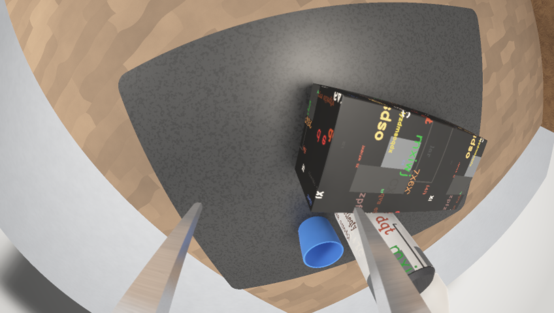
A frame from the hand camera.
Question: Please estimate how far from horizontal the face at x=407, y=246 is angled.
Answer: 90°

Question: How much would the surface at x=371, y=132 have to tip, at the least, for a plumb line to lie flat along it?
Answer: 90°

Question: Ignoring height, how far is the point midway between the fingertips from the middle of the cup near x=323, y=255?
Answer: 12.8 cm

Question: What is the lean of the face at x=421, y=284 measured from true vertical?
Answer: 90°

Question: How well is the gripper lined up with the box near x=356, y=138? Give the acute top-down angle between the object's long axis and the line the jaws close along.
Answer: 8°

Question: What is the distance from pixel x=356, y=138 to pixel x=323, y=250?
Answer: 16.9 cm

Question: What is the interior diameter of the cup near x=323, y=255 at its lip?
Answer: 4.2 cm

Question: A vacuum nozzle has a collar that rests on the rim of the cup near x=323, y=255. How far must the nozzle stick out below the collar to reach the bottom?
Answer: 4.0 cm

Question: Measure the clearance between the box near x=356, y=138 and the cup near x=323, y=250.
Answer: 5.7 cm

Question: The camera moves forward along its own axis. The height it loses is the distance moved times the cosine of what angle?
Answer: 25°

